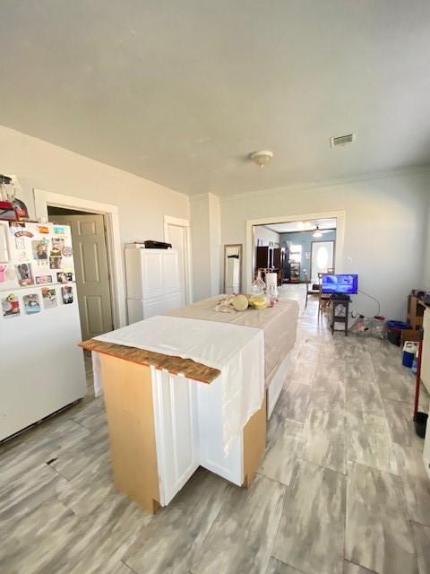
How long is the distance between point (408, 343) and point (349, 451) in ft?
6.35

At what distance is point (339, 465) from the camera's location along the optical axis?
59.5 inches

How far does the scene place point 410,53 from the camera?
1460 millimetres

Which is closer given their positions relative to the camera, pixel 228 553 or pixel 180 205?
pixel 228 553

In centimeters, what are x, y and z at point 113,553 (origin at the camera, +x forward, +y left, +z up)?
(107, 46, -122)

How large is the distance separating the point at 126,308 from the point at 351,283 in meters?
3.53

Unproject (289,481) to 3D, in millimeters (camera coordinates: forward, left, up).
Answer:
(1415, -450, -1168)

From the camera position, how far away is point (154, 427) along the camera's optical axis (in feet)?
3.74

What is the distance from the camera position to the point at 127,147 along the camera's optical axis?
262cm

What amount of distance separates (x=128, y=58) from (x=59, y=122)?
3.52 feet

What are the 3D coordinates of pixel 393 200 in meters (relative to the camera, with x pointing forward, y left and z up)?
(3.63, -2.76, 1.34)

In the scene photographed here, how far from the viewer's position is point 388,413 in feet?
6.57

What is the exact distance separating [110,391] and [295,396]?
176cm

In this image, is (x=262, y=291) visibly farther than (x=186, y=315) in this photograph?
Yes

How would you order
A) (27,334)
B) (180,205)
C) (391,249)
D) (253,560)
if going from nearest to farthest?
1. (253,560)
2. (27,334)
3. (391,249)
4. (180,205)

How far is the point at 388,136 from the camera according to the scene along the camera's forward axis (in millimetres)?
2545

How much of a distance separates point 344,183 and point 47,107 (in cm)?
402

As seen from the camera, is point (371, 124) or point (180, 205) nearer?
point (371, 124)

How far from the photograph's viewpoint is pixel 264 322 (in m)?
1.63

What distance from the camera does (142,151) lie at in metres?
2.71

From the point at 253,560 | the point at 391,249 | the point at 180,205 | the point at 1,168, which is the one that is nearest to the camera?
the point at 253,560

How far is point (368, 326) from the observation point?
3854 mm

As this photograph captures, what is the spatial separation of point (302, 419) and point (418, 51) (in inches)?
105
